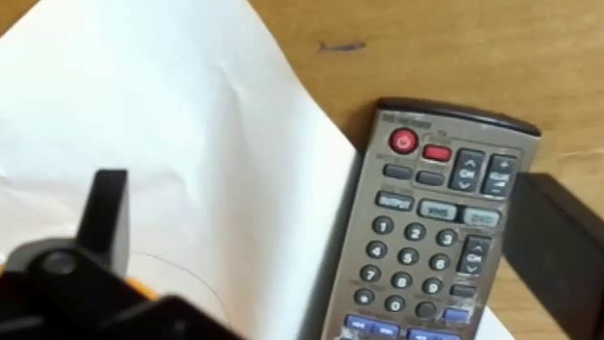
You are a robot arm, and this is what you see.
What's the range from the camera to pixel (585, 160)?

0.251 m.

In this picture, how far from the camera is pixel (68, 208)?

0.251 m.

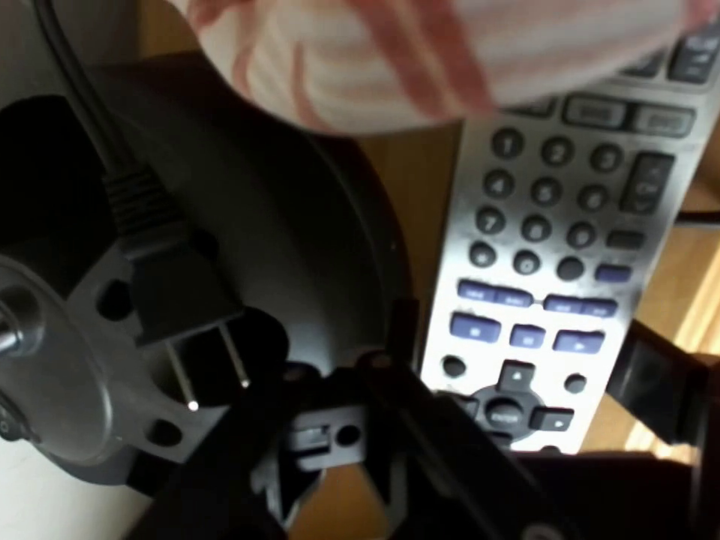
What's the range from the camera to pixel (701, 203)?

0.147 m.

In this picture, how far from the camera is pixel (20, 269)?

0.172 m.

